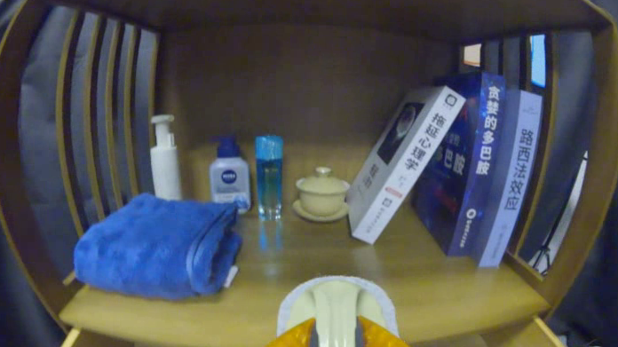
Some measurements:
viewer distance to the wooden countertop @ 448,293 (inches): 11.3
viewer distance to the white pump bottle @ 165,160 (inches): 14.5
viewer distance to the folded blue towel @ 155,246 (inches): 9.2
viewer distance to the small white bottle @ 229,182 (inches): 16.5
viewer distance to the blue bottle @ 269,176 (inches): 16.2
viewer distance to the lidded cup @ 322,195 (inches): 16.0
